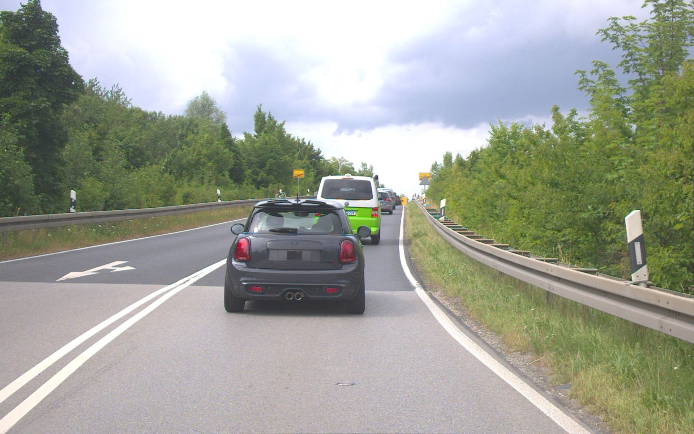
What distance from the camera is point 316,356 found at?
11.6 m

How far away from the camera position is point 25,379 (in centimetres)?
997

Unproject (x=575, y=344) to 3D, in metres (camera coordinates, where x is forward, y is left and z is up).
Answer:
(10.82, -2.02, -1.14)

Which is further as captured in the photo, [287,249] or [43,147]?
[43,147]

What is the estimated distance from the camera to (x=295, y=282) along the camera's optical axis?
47.5 feet

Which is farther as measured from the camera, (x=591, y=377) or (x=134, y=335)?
(x=134, y=335)

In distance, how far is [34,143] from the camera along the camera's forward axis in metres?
35.7

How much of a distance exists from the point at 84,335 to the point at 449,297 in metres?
7.10

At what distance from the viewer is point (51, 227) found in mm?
29164

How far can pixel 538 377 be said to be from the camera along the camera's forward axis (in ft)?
33.6

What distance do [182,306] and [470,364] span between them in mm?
5924

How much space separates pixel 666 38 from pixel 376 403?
11.7 m

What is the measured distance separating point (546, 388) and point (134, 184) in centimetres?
3527

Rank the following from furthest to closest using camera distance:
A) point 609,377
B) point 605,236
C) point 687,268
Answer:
point 605,236 → point 687,268 → point 609,377

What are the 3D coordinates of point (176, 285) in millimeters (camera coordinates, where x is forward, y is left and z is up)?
(18963, 2578, -1103)

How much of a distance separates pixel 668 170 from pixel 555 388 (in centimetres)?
581

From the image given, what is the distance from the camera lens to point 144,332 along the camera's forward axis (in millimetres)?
13197

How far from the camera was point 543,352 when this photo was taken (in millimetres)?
11531

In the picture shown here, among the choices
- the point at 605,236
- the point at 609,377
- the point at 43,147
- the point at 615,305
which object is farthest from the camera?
the point at 43,147

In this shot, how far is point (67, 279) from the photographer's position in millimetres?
19739

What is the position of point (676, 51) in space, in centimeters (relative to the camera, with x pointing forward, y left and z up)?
(1932, -518, 250)

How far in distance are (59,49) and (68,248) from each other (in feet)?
35.0
